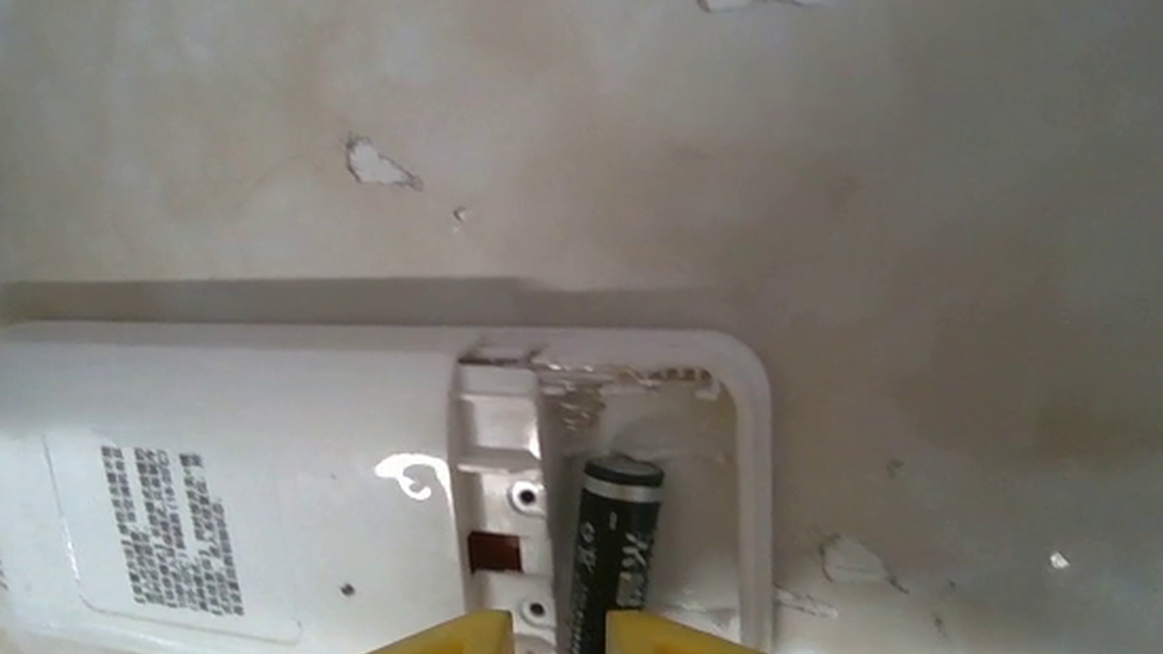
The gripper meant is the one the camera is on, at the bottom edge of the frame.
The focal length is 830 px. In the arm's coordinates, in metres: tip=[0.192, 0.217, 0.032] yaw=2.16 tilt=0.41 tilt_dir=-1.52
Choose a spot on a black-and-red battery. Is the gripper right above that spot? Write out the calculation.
Black-and-red battery: pixel (623, 488)
Where the gripper would land: (590, 602)
Offset right in the image ≈ 0.003 m
Offset up in the image ≈ 0.016 m
Image right, in the arm's axes = (cos(yaw), sin(yaw)) = (cos(2.16), sin(2.16)) = (-0.556, 0.831)
Image up, in the arm's axes = (-sin(yaw), cos(yaw)) = (-0.831, -0.556)
Move = offset right × image right + offset up × image up = 0.003 × (-0.556, 0.831) + 0.016 × (-0.831, -0.556) = (-0.015, -0.006) m
Target = tip + move = (0.192, 0.217) + (-0.015, -0.006) = (0.177, 0.211) m
Distance to move = √((-0.015)² + (-0.006)²) = 0.016 m
Lined up (within 0.02 m)? 0.016 < 0.02, so yes
